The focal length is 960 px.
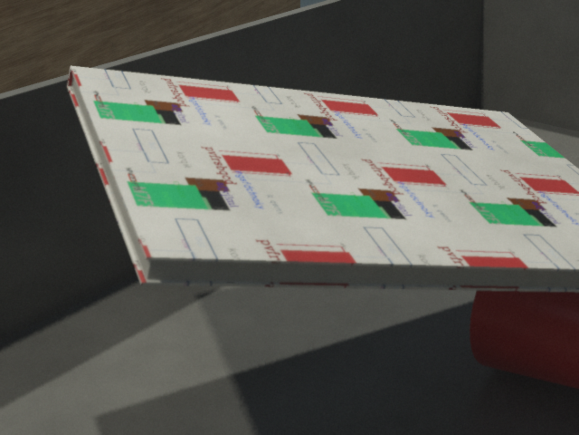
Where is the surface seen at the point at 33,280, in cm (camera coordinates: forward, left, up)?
(47.1, 12.5, -3.1)

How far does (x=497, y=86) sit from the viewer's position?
29.51 inches

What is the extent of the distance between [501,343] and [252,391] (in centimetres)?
11.0

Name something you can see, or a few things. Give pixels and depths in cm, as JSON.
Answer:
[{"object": "book", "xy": [326, 188], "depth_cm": 36.4}]

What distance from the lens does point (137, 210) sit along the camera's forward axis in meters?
0.31

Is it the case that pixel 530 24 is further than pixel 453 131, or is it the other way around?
pixel 530 24

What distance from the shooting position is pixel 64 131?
1.516 ft

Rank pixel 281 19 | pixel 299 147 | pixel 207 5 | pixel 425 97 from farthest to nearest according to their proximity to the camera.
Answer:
1. pixel 207 5
2. pixel 425 97
3. pixel 281 19
4. pixel 299 147

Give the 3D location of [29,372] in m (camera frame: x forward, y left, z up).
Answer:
(0.442, 0.119, -0.071)

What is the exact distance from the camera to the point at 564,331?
386mm

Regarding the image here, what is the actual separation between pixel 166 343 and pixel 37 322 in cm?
7.0

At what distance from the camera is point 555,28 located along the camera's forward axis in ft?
2.30

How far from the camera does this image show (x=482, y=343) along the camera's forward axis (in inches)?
16.11

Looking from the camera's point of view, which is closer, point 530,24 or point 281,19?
point 281,19

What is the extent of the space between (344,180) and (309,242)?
59 mm

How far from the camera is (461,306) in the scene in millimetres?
489

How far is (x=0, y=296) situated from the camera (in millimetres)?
459

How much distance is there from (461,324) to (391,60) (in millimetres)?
247
